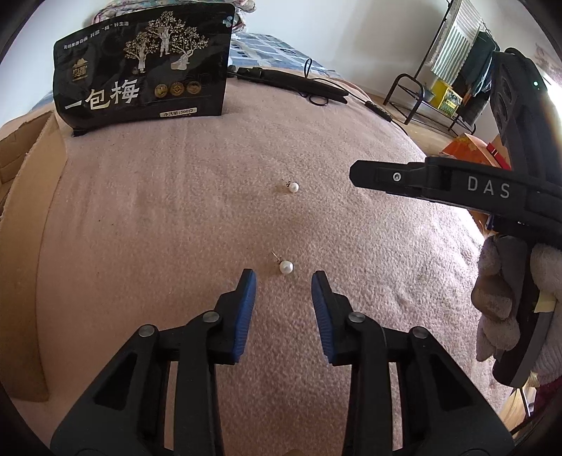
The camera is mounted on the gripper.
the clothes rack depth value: 125.6 centimeters
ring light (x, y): Not in frame
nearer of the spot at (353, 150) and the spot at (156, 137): The spot at (156, 137)
